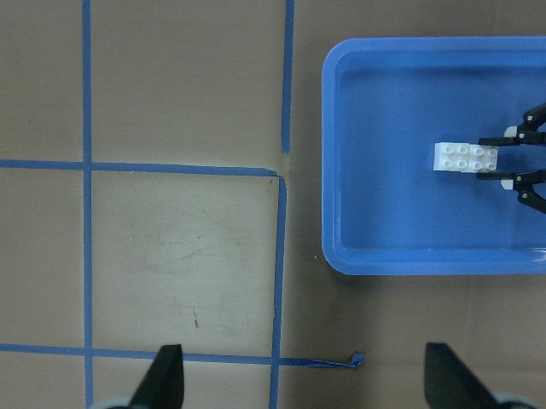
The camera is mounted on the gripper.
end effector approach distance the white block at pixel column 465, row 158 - 30 cm
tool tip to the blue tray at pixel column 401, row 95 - 38 cm
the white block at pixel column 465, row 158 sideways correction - right by 20 cm
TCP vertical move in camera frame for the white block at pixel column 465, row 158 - up
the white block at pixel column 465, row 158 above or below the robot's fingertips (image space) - above
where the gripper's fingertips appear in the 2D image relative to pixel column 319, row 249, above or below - below
